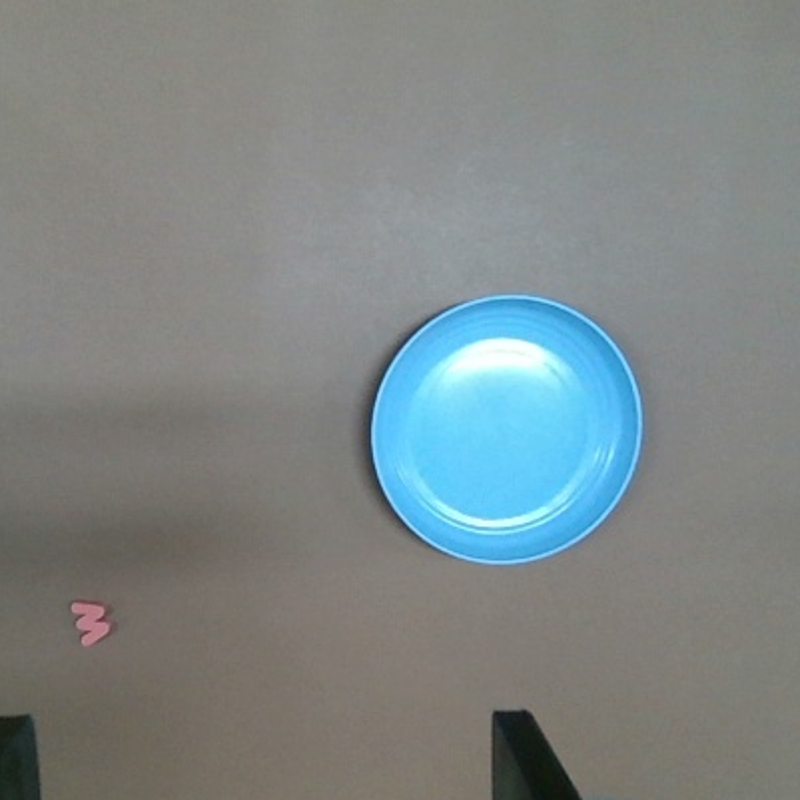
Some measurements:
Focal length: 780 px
Measured left/right from the fingertips, the blue plate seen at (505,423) sits 155 mm to the right.
To line up on the blue plate, the camera view shows the gripper should go up.
The blue plate appears at a camera distance of 576 mm.
